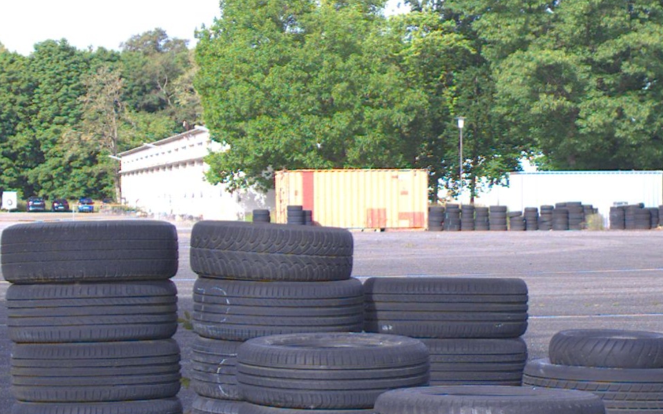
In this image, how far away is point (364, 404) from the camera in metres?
7.30

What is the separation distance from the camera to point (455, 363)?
349 inches

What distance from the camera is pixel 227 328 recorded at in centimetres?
877

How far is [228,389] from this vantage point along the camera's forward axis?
28.8 ft

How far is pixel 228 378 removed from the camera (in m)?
8.78

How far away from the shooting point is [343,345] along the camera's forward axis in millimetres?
8748

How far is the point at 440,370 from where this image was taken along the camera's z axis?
8.88 metres

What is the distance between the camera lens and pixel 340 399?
7320 millimetres
